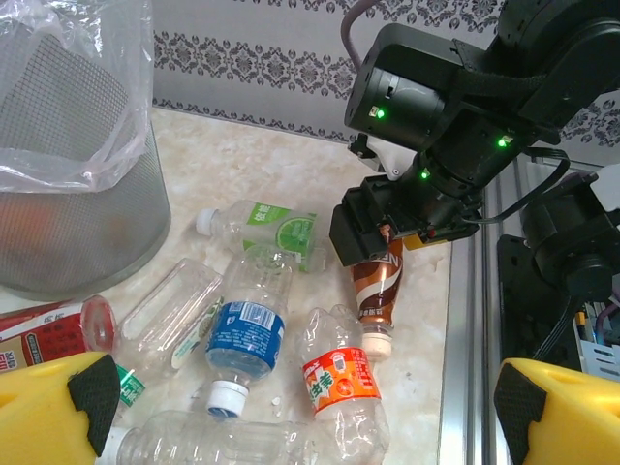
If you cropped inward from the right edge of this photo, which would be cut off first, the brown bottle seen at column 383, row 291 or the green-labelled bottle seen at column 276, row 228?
the brown bottle

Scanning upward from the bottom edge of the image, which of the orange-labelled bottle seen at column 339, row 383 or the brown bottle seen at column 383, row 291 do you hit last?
the brown bottle

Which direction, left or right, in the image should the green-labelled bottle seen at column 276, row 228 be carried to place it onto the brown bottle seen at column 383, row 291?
right

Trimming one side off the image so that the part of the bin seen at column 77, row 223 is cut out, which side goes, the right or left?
left

